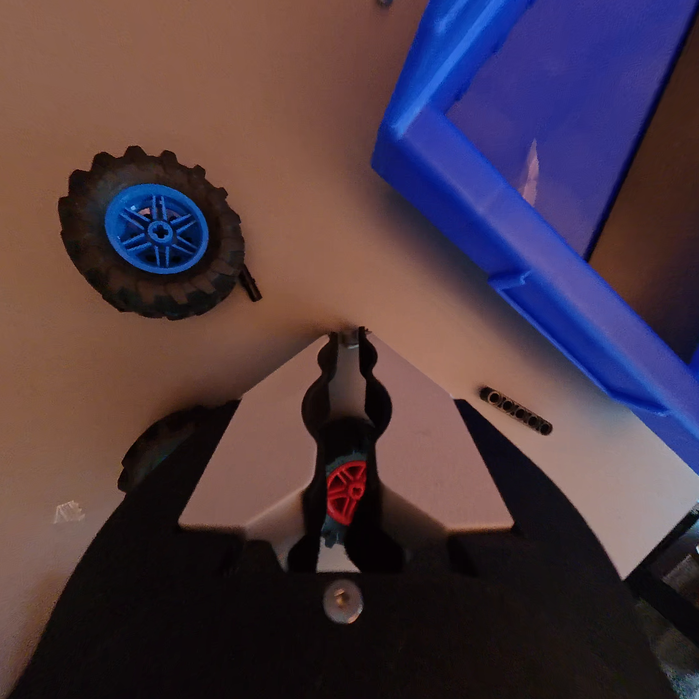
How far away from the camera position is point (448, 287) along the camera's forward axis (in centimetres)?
16.0

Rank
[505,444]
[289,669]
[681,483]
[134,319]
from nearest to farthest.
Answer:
[289,669] < [505,444] < [134,319] < [681,483]

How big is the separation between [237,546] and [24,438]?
0.150 m

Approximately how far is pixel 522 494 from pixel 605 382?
102 millimetres

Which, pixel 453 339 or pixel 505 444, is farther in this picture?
pixel 453 339

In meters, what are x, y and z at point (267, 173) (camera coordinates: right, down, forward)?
(-0.034, -0.073, 0.145)

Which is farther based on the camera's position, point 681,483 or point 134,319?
point 681,483

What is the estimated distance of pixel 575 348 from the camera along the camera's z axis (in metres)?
0.132

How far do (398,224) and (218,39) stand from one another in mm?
99

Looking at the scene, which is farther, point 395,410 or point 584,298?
point 584,298

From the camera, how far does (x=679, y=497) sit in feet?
0.618

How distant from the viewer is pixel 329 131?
0.480 ft

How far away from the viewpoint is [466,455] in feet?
0.253

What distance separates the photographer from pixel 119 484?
0.426ft

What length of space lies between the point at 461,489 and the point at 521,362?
0.392 feet

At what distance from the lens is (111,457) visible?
15.1 cm

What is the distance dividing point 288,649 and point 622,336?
0.433ft

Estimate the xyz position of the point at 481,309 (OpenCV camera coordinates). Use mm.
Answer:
(63, -19, 163)

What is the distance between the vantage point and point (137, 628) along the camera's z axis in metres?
0.044

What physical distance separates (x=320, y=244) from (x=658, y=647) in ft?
5.976

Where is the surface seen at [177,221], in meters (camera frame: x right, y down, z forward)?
(-0.059, -0.044, 0.119)

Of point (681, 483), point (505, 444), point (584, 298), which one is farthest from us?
point (681, 483)

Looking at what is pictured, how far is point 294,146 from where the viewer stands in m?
0.145
